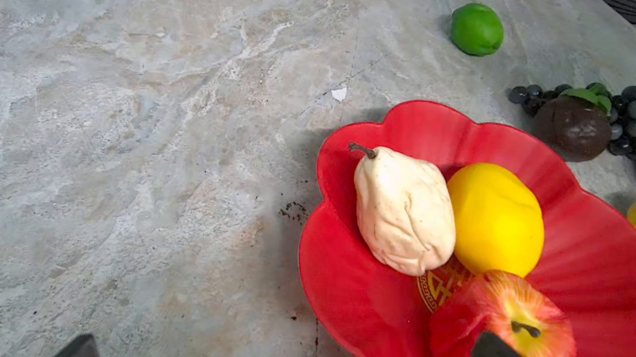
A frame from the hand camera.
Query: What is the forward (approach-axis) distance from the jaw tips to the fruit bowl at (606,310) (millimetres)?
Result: 121
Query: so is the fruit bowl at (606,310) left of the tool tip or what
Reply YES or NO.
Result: NO
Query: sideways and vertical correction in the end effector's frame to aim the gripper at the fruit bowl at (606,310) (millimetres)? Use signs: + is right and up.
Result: (224, -137)
